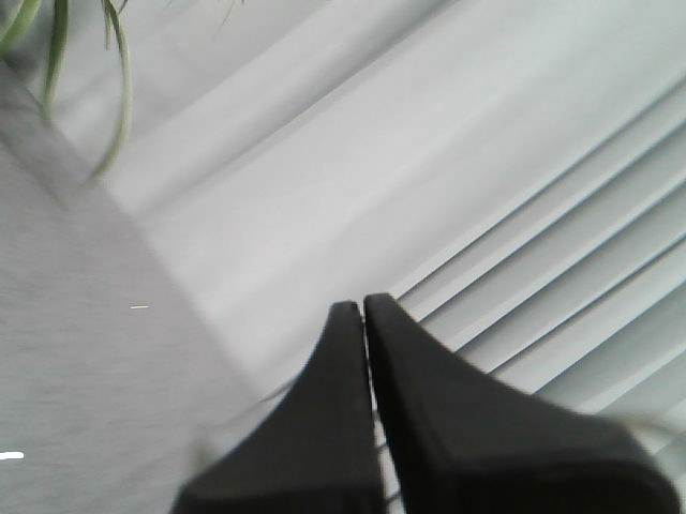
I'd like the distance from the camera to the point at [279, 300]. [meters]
The point at [279, 300] sits about 0.664 m away.
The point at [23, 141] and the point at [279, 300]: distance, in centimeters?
The distance is about 32.5 cm.
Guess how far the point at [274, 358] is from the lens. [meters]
Roughly 0.677 m.
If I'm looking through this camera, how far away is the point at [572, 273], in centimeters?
I'd estimate 70.2 cm.
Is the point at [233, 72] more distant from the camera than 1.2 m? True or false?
False.
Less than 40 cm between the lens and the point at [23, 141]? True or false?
False.
